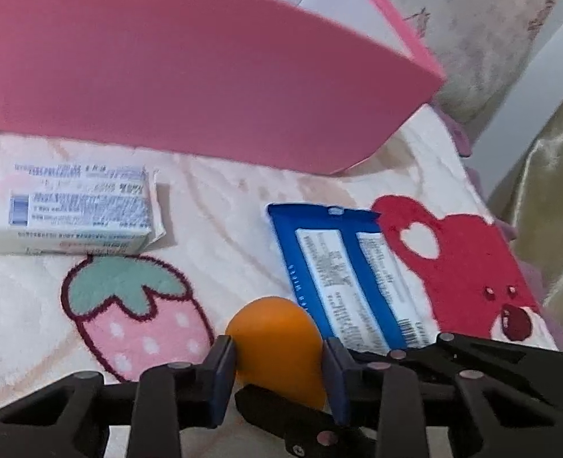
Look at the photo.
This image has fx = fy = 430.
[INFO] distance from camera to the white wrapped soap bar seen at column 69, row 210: 0.167 meters
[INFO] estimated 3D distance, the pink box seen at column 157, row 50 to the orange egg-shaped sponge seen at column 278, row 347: 0.139 meters
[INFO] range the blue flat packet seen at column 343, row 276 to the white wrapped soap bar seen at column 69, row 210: 0.147 meters
